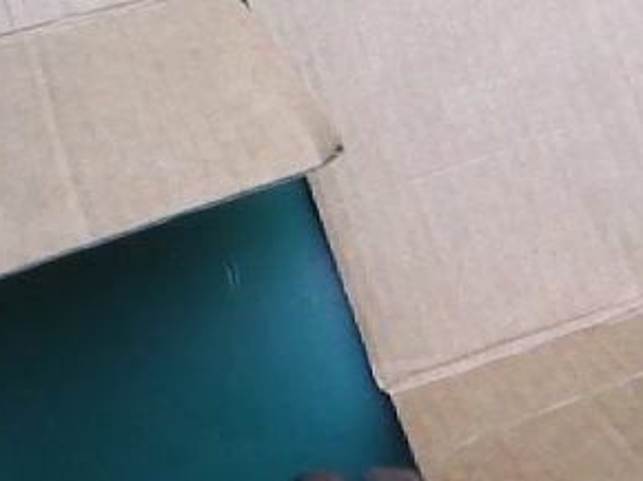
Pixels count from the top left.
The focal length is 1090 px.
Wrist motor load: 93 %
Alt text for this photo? Close-up of brown cardboard flaps beside a smooth, dark teal surface.
Which has the lower depth value, pixel column 384, row 282 or pixel column 96, row 185? pixel column 96, row 185
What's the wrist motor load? The wrist motor load is 93 %.
Next, the distance between the box at column 628, row 165 and pixel column 96, row 185. No need to be exact. 0.12 m
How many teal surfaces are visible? There is one teal surface visible.
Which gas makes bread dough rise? Carbon dioxide, released by yeast, makes bread dough rise.
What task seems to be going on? It looks like the gripper is reaching toward a teal surface by some cardboard, perhaps to open or unpack a box.
